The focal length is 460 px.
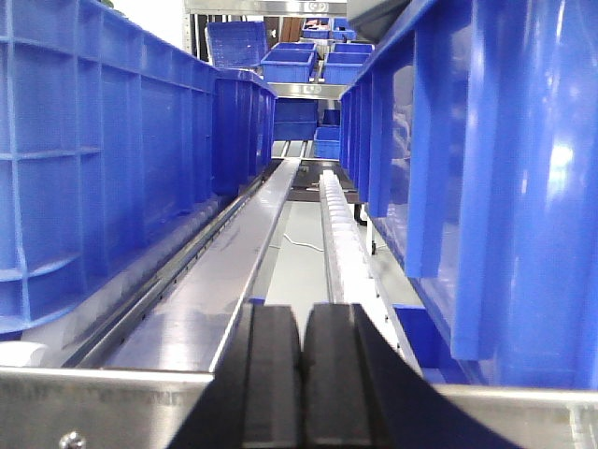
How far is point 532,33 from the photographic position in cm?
15.0

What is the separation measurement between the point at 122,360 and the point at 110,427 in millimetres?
66

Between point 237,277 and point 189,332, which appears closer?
point 189,332

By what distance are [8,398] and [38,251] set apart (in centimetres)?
7.5

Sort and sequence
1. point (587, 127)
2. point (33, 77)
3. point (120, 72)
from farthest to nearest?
point (120, 72), point (33, 77), point (587, 127)

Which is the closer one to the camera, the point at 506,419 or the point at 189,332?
the point at 506,419

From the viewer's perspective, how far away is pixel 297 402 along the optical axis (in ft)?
0.247

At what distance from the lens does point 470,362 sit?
207 millimetres

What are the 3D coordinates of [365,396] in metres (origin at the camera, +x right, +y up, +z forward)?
(0.011, -0.031, 0.077)

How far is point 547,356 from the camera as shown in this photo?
176mm

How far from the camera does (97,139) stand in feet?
0.876

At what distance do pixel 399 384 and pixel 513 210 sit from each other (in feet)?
0.381

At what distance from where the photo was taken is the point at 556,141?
0.155 metres

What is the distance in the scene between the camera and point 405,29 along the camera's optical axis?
25.9 centimetres

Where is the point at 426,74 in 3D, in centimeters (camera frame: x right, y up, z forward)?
(6.9, 7.2, 24.8)

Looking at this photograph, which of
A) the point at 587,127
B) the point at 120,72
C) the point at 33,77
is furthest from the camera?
the point at 120,72

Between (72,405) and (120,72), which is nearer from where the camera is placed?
(72,405)

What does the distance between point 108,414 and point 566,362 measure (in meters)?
0.172

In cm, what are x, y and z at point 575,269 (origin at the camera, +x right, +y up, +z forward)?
(9.9, -2.2, 16.5)

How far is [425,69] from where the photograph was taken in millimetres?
246

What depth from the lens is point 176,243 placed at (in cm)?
41.0

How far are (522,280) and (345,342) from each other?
0.356 ft

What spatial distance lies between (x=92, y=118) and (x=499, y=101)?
0.208 m
